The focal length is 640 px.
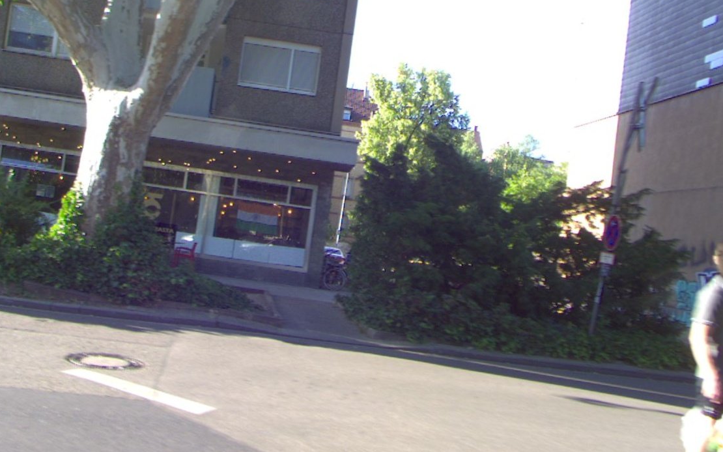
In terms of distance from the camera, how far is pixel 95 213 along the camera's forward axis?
990cm

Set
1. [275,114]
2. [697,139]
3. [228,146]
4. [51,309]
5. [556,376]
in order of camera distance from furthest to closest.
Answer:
[697,139], [275,114], [228,146], [556,376], [51,309]

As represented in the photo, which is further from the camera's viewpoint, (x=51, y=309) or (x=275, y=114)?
(x=275, y=114)

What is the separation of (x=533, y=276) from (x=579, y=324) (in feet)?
6.11

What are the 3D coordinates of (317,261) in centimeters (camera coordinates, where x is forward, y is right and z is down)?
(1814, -128, 96)

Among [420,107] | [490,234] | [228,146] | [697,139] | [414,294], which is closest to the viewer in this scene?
[414,294]

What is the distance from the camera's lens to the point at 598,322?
11.5 meters

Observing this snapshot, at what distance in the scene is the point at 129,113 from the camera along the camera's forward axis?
9.97 m

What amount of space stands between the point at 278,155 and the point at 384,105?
150ft

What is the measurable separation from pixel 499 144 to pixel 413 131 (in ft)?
56.4

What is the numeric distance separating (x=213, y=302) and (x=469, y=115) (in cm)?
5428

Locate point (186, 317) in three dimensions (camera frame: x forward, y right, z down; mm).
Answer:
(9436, -2631, 1323)

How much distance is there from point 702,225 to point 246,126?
16193 millimetres

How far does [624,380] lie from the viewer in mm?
10455

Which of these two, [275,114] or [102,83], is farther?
[275,114]

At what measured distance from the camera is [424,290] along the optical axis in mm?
11726

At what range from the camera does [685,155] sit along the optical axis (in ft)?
80.5

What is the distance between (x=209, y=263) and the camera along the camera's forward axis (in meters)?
17.8

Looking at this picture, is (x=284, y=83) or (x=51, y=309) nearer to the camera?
(x=51, y=309)

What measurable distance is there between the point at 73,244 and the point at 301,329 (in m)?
3.81

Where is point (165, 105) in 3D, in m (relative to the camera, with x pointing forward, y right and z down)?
(10.58, -3.33, -1.95)

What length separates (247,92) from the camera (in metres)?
18.1

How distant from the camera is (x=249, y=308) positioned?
10.7 metres
